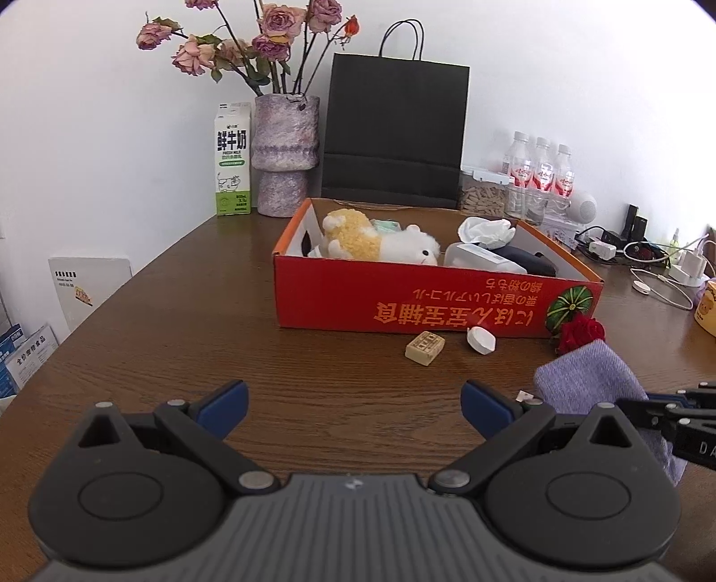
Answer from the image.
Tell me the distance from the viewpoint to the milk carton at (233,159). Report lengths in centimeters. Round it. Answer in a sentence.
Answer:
The camera sees the milk carton at (233,159) at a depth of 59 cm.
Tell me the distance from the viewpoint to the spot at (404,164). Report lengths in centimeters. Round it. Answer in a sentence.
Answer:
The camera sees the spot at (404,164) at a depth of 58 cm.
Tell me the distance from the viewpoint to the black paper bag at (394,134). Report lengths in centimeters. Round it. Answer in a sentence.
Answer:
The camera sees the black paper bag at (394,134) at a depth of 55 cm.
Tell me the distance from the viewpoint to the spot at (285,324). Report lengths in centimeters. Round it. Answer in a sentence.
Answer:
The camera sees the spot at (285,324) at a depth of 30 cm.
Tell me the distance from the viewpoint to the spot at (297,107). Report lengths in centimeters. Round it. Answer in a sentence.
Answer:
The camera sees the spot at (297,107) at a depth of 53 cm.
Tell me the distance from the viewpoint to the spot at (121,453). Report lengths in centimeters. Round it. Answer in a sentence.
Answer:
The camera sees the spot at (121,453) at a depth of 6 cm.
